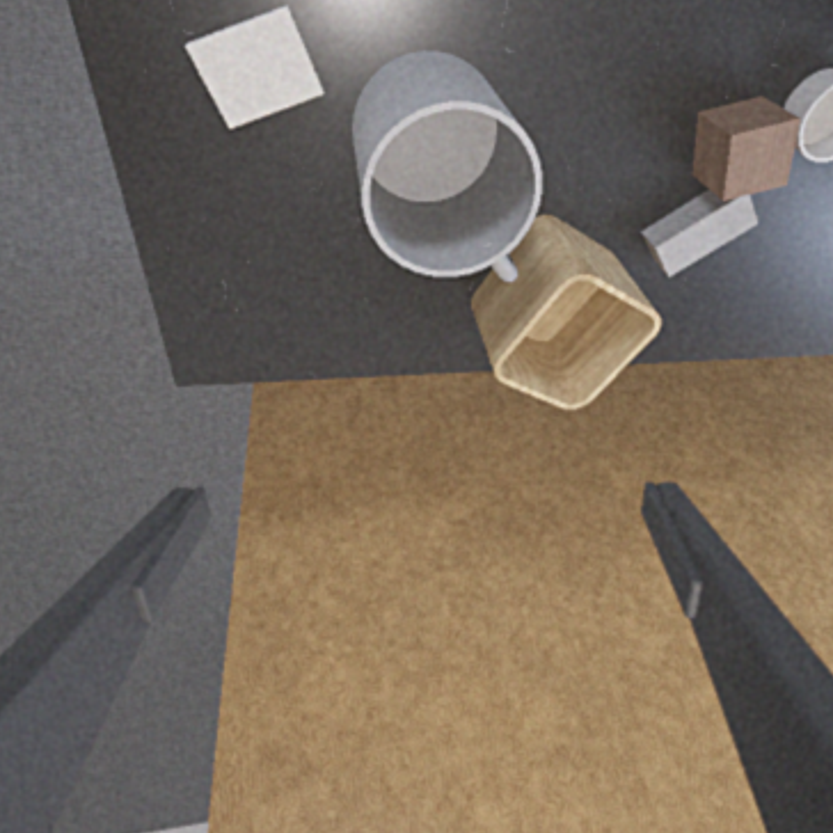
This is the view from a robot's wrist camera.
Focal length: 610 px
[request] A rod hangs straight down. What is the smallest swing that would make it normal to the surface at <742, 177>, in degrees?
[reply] 0
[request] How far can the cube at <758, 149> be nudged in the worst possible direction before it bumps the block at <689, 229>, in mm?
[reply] 8
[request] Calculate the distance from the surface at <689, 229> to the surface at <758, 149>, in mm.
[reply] 64
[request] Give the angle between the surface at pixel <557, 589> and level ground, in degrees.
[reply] 90
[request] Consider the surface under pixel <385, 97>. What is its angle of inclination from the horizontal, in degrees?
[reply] 90
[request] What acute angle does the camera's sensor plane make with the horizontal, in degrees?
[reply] 45
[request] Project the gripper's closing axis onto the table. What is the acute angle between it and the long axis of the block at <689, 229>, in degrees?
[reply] 32
